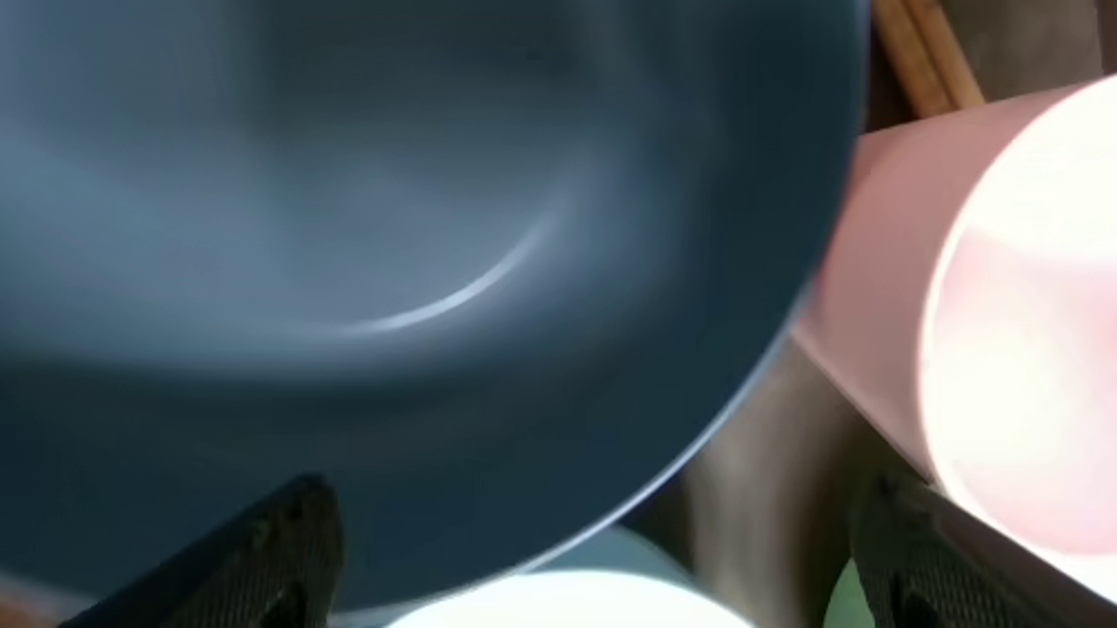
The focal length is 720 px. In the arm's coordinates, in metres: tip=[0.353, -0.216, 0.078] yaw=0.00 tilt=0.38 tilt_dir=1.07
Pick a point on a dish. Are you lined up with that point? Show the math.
Dish: pixel (320, 189)
Spot straight below the gripper: (533, 374)
Offset right in the image ~ -0.045 m
Offset up in the image ~ 0.040 m
Image right, in the arm's axes = (cos(yaw), sin(yaw)) = (cos(0.00), sin(0.00)) = (1.000, 0.000)
Image up, in the arm's axes = (-sin(yaw), cos(yaw)) = (0.000, 1.000)
Move = offset right * image right + offset up * image up = -0.045 * (1.000, 0.000) + 0.040 * (0.000, 1.000) = (-0.045, 0.040) m
Target = tip + move = (0.353, -0.216) + (-0.045, 0.040) = (0.308, -0.176) m
Distance to move = sqrt((-0.045)**2 + 0.040**2) = 0.060 m
Lined up (within 0.02 m)? 0.060 >= 0.02, so no
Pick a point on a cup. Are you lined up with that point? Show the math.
Cup: pixel (1078, 300)
Spot straight below the gripper: (533, 374)
Offset right in the image ~ 0.105 m
Offset up in the image ~ 0.020 m
Image right, in the arm's axes = (cos(yaw), sin(yaw)) = (cos(0.00), sin(0.00)) = (1.000, 0.000)
Image up, in the arm's axes = (-sin(yaw), cos(yaw)) = (0.000, 1.000)
Move = offset right * image right + offset up * image up = 0.105 * (1.000, 0.000) + 0.020 * (0.000, 1.000) = (0.105, 0.020) m
Target = tip + move = (0.353, -0.216) + (0.105, 0.020) = (0.458, -0.196) m
Distance to move = sqrt(0.105**2 + 0.020**2) = 0.107 m
Lined up (within 0.02 m)? 0.107 >= 0.02, so no
